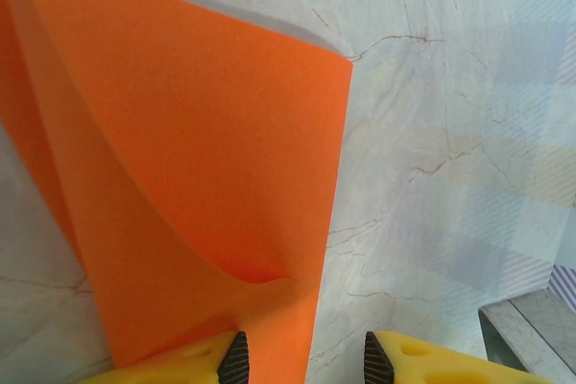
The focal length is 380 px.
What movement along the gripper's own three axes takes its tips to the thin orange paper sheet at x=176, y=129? left: 2.4 cm, up: 5.5 cm and back: 0.0 cm
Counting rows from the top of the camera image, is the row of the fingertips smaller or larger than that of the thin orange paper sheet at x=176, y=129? larger
